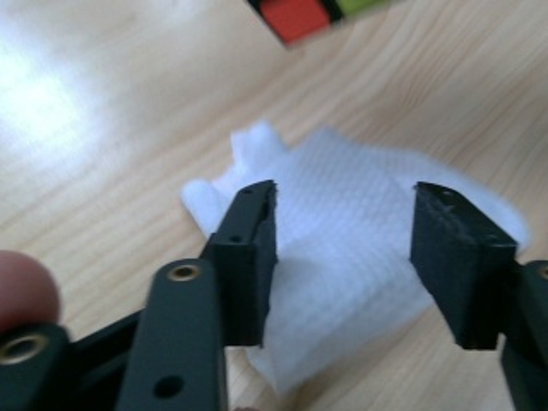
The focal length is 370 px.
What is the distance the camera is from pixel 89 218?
0.15 metres

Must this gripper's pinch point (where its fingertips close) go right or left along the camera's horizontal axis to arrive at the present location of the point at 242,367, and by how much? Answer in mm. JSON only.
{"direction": "left", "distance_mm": 30}

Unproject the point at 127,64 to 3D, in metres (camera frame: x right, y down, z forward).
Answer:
(-0.080, -0.078, 0.212)

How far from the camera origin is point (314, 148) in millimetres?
166

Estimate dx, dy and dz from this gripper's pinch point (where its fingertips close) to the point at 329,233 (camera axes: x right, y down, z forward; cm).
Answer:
(0.1, 0.9, 3.0)

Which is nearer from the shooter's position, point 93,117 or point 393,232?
point 393,232

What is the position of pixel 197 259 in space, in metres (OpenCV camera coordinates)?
(-0.015, 0.011, 0.076)

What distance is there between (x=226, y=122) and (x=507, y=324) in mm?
145

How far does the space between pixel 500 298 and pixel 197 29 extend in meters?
0.22

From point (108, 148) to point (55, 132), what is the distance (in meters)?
0.03

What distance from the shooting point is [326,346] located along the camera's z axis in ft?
0.38

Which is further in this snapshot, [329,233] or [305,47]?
[305,47]

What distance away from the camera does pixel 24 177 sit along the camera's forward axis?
164 mm

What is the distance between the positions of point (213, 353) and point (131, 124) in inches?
6.01

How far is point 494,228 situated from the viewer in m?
0.07

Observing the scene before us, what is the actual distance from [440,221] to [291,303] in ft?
0.17

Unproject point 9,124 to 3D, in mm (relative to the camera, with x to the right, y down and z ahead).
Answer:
(-123, -38, 185)

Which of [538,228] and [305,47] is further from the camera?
[305,47]

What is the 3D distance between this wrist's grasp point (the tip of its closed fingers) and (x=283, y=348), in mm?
45

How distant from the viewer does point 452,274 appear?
0.251 ft

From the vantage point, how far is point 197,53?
0.706ft

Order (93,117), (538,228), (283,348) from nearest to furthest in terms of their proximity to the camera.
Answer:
(283,348)
(538,228)
(93,117)

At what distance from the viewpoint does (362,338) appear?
0.383ft

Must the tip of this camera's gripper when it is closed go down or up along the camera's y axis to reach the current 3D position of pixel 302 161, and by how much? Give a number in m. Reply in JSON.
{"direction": "up", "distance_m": 0.021}

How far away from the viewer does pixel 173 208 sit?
0.497 feet

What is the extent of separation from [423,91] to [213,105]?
0.11 meters

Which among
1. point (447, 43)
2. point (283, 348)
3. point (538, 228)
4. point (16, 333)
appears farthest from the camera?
point (447, 43)
